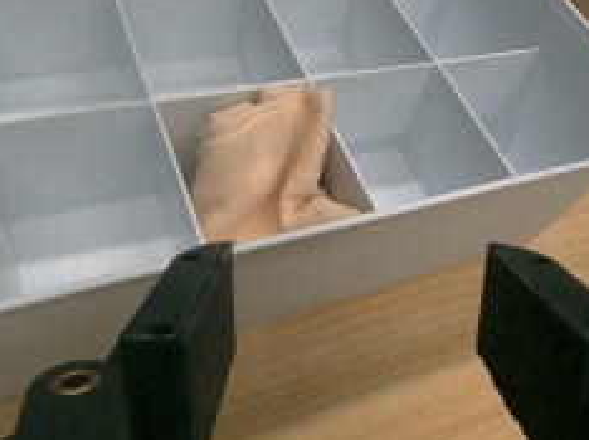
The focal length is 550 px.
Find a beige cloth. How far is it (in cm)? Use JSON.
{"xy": [260, 197], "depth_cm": 20.5}
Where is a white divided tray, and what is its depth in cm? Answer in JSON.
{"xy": [6, 81], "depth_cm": 25.2}
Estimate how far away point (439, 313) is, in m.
0.240
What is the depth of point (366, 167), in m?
0.270
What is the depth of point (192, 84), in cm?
27.6
